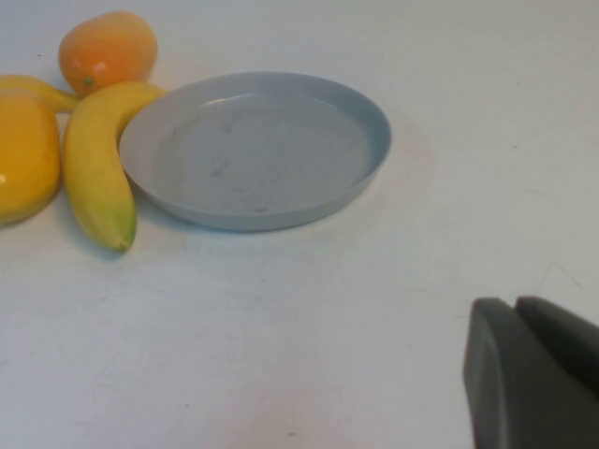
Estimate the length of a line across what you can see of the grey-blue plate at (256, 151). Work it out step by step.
Real span ≈ 16.5 cm
Edge pixels: (120, 152), (388, 152)
Span in pixels = 388 - 120 = 268 px
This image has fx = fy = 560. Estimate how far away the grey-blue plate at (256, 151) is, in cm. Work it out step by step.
Distance = focal length * real span / span in pixels = 560 * 16.5 / 268 = 34.5 cm
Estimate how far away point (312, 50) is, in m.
0.501
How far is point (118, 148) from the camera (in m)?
0.349
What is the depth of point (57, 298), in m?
0.283
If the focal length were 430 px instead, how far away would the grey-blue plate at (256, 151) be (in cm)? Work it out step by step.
Distance = focal length * real span / span in pixels = 430 * 16.5 / 268 = 26.5 cm
